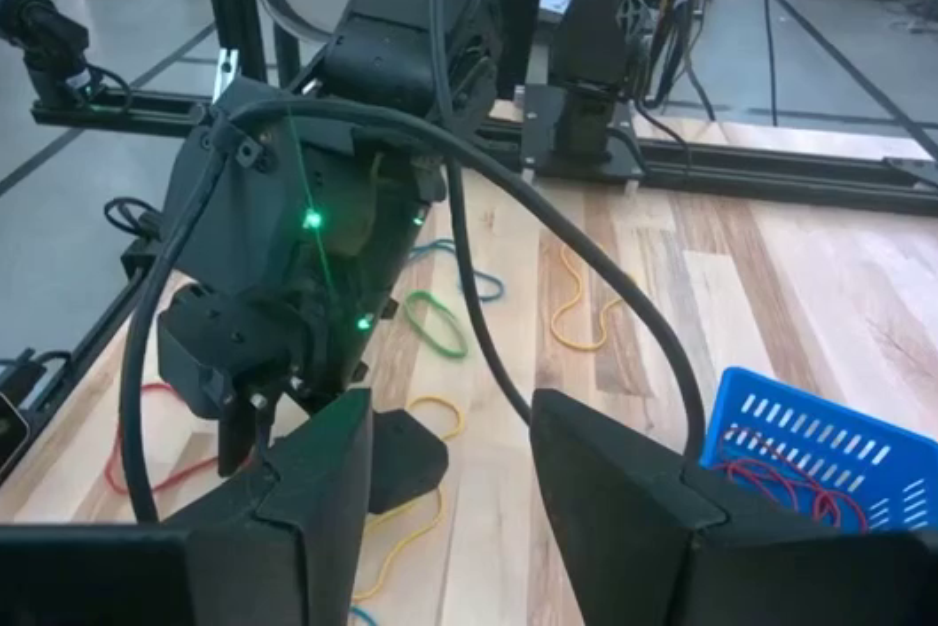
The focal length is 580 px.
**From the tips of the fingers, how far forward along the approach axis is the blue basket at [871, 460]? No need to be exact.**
About 18 cm.

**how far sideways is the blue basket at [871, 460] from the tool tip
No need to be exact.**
Right by 26 cm.

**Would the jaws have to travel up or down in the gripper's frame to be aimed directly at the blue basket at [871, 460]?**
Down.

